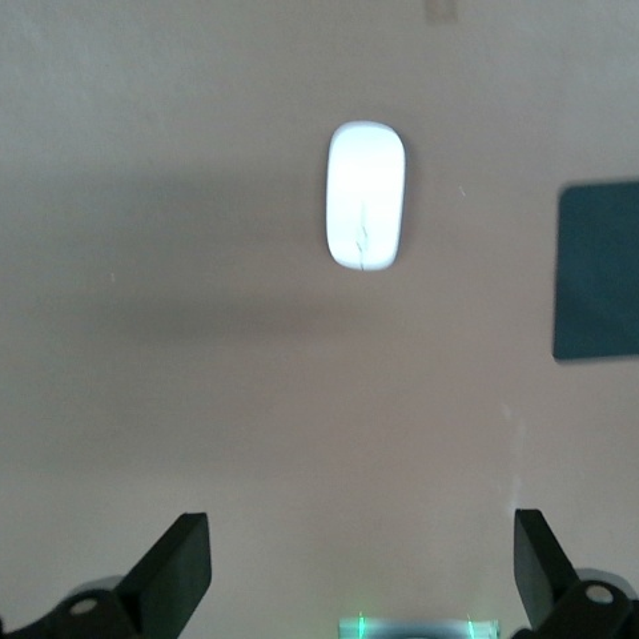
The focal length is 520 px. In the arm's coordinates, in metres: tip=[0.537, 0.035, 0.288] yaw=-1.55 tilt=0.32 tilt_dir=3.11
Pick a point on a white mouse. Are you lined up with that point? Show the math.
White mouse: at (368, 152)
Where the gripper would land: (388, 264)
Offset right in the picture ≈ -0.012 m
Offset up in the picture ≈ 0.087 m
Picture right, in the arm's axes = (cos(yaw), sin(yaw)) = (cos(-1.55), sin(-1.55)) = (0.021, -1.000)
Picture up, in the arm's axes = (-sin(yaw), cos(yaw)) = (1.000, 0.021)
Move = offset right × picture right + offset up × picture up = -0.012 × (0.021, -1.000) + 0.087 × (1.000, 0.021) = (0.087, 0.014) m
Goal = tip + move = (0.537, 0.035) + (0.087, 0.014) = (0.624, 0.049) m
Distance to move = √(0.087² + 0.014²) = 0.088 m
Lined up (within 0.02 m)? 0.088 ≥ 0.02, so no
